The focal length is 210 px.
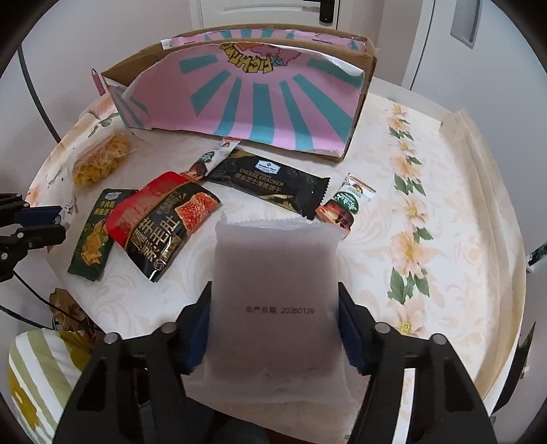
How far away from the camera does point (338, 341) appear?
0.083 m

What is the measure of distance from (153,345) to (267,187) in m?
0.123

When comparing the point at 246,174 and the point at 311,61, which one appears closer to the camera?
the point at 311,61

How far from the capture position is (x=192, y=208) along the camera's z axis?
0.448 feet

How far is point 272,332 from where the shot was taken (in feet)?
0.276

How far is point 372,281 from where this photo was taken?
0.403ft

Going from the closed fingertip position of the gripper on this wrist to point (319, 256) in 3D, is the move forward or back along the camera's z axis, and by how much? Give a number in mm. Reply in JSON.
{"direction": "back", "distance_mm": 25}

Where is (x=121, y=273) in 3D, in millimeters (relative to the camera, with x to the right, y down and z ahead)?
(-112, 29, 123)

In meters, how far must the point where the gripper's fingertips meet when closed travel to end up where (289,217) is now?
0.051

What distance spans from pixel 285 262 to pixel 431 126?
32.1 centimetres

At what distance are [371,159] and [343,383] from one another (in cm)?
18.4

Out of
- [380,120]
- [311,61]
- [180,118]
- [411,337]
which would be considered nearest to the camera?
[411,337]

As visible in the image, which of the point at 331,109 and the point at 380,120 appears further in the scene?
the point at 380,120

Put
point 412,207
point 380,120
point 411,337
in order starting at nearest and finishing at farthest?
point 411,337 → point 412,207 → point 380,120

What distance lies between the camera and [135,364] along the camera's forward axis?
0.187 ft

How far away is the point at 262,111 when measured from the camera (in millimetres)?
153

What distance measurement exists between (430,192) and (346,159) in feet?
0.304

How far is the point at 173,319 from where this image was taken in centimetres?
11.1

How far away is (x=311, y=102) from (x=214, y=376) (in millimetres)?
179

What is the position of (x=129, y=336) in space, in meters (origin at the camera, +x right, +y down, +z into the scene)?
(-0.095, 0.068, 0.102)

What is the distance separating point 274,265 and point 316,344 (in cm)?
4.2

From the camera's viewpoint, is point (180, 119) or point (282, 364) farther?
point (180, 119)

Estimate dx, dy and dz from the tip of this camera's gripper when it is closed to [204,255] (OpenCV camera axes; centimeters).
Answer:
(-4.6, -2.2, 0.3)

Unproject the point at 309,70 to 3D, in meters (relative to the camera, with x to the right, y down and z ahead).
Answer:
(0.024, -0.110, 0.108)

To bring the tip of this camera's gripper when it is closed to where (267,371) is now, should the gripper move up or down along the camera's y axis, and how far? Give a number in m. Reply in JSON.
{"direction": "down", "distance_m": 0.023}

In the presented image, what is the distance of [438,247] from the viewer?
0.134 meters

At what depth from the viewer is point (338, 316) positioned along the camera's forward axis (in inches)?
3.54
